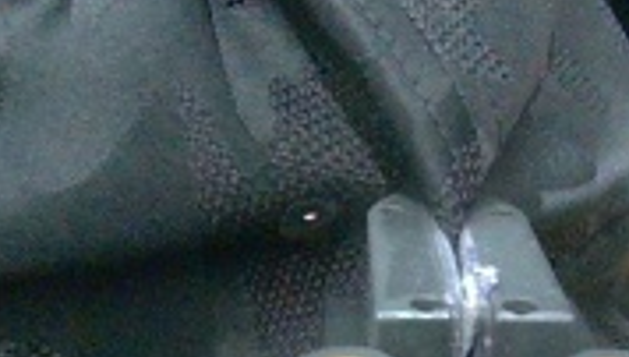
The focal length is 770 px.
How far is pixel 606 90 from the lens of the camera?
15.7 centimetres

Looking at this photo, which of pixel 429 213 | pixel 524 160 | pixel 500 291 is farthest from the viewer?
pixel 524 160

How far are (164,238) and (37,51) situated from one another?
3.9 cm

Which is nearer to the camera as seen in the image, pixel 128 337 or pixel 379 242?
pixel 379 242

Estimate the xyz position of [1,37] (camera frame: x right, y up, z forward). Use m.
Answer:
(-0.051, 0.023, 0.131)

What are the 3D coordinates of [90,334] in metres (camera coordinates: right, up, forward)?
(-0.035, -0.024, 0.121)

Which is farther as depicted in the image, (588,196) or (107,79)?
(588,196)

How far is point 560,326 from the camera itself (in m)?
0.078

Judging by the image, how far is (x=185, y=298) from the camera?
123 mm

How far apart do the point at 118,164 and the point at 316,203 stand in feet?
0.096

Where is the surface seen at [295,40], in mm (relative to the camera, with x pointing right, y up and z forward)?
(-3, 21, 121)

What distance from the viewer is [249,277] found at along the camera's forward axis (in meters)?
0.124

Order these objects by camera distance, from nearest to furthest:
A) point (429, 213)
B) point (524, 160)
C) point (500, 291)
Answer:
point (500, 291)
point (429, 213)
point (524, 160)

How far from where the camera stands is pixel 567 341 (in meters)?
0.079

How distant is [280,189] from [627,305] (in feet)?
0.271

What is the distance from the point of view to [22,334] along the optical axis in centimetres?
12.0

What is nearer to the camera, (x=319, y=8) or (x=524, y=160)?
(x=319, y=8)

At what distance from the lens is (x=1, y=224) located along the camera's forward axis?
111 millimetres

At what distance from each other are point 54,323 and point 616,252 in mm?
101

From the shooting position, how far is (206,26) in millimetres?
121

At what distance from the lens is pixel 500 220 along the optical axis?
10.7cm

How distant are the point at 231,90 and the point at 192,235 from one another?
0.90 inches

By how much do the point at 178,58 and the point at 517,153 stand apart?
0.200 ft
